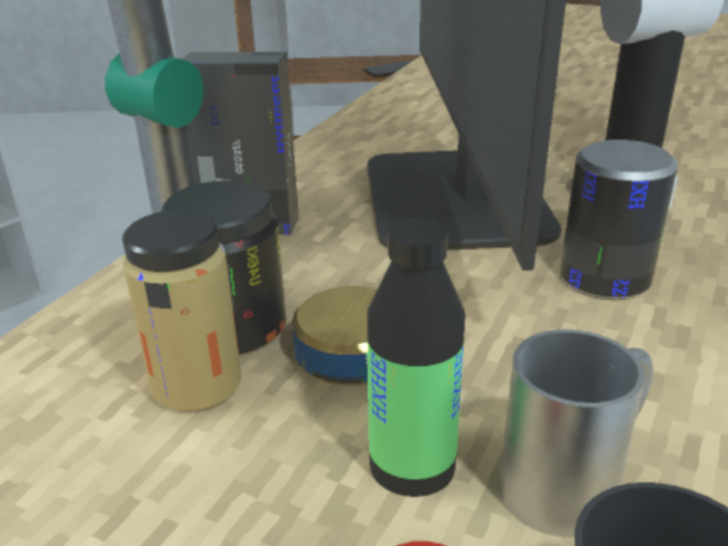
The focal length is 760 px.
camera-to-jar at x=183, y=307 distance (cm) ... 46.2
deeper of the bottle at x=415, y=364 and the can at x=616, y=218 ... can
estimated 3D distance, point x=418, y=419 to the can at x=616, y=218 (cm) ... 26.3
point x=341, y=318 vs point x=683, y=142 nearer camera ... point x=341, y=318
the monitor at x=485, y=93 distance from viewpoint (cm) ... 60.0
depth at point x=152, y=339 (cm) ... 47.7
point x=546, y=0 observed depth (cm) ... 43.2
